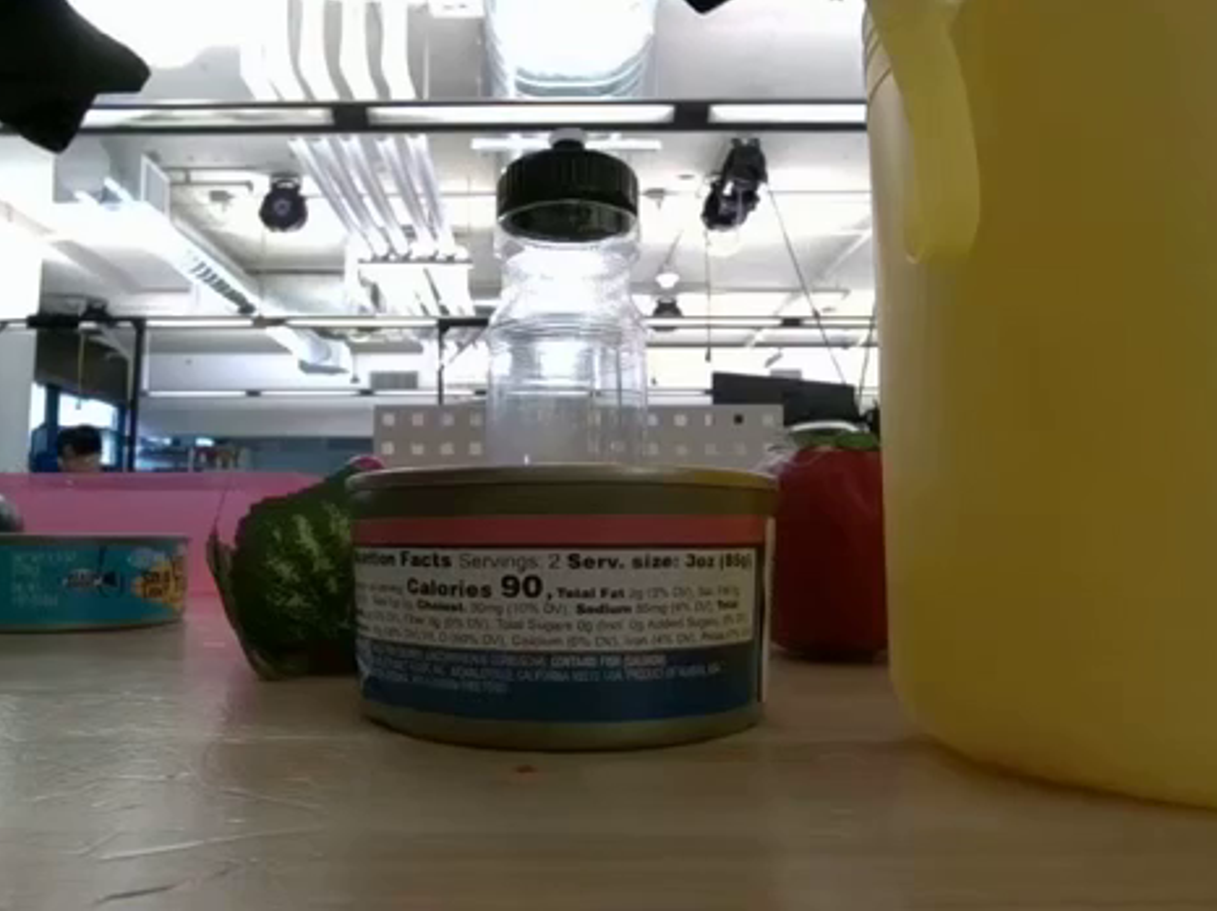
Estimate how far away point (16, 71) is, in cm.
33.0
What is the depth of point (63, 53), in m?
0.325
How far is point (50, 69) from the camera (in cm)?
32.6
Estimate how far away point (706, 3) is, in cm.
36.0
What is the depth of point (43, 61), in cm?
32.4
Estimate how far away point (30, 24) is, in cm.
32.2
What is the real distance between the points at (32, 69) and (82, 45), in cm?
2.2
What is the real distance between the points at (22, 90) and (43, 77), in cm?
1.6
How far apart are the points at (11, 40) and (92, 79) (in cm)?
2.9
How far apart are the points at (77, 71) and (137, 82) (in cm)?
2.1
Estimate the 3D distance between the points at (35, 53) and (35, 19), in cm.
1.3
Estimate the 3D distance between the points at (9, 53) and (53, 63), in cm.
1.5
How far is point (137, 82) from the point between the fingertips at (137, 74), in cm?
0.3
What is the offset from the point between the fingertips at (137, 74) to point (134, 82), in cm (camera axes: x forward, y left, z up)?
-0.3, 0.0, -0.4
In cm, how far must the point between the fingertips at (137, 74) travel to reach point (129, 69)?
0.5
